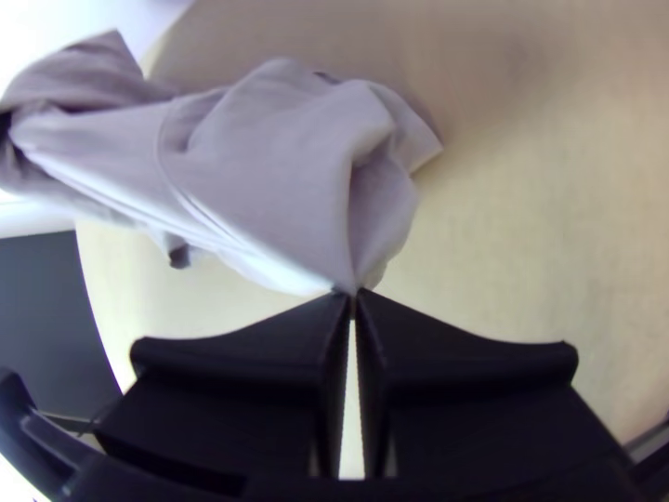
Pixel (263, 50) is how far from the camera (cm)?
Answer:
26.5 centimetres
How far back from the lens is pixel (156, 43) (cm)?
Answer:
36.4 centimetres
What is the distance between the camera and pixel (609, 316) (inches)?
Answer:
6.4 inches
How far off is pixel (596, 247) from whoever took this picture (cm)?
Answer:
16.3 centimetres
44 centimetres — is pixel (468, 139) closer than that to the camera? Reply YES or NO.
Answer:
YES
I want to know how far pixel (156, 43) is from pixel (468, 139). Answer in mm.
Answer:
480 millimetres
